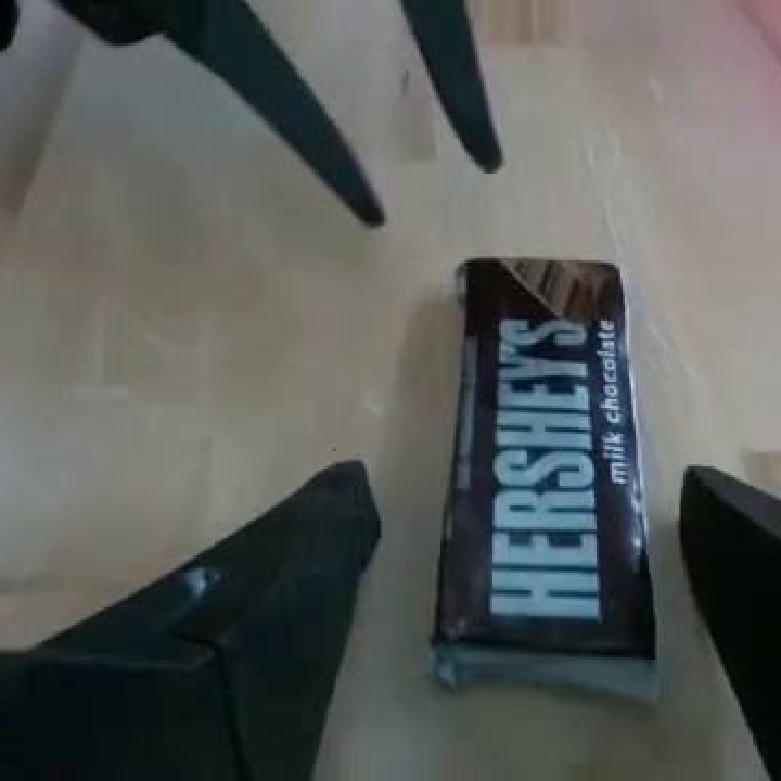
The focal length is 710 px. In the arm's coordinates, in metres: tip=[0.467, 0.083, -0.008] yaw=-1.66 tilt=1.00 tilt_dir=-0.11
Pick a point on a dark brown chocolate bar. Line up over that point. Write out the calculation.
Dark brown chocolate bar: at (545, 604)
Going straight down, the gripper lands at: (539, 506)
Gap right in the image ≈ -0.001 m
Gap up in the image ≈ -0.019 m
Image right, in the arm's axes = (cos(yaw), sin(yaw)) = (cos(-1.66), sin(-1.66)) = (-0.089, -0.996)
Image up, in the arm's axes = (-sin(yaw), cos(yaw)) = (0.996, -0.089)
Move = gap right × image right + gap up × image up = -0.001 × (-0.089, -0.996) + (-0.019) × (0.996, -0.089) = (-0.019, 0.003) m
New position = tip + move = (0.467, 0.083) + (-0.019, 0.003) = (0.448, 0.086) m
Length of the move = √((-0.019)² + 0.003²) = 0.019 m
Lined up already (within 0.02 m)? 0.019 < 0.02, so yes
